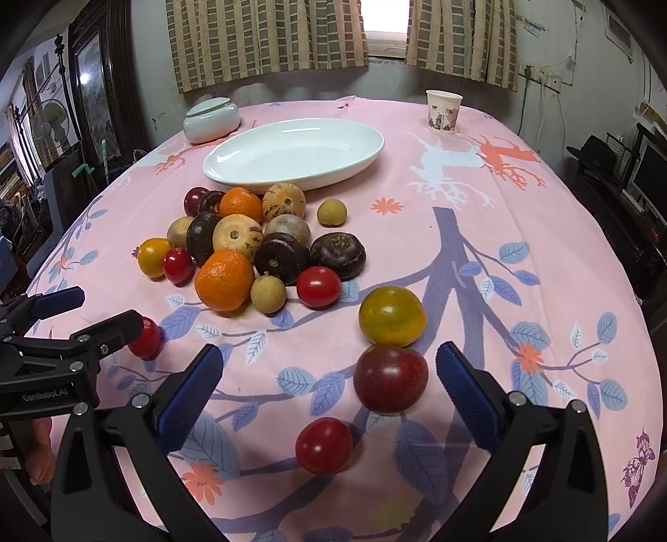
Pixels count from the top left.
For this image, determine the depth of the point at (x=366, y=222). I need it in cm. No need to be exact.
That's 25 cm.
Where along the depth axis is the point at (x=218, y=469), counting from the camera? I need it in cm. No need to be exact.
It's roughly 11 cm from the lens.
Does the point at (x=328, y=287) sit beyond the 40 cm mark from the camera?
no
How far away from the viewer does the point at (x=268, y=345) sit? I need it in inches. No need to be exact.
The camera is 6 in from the point at (x=268, y=345).
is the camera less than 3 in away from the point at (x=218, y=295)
no
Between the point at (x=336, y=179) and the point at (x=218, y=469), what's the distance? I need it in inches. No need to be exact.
Straight line: 11 in.
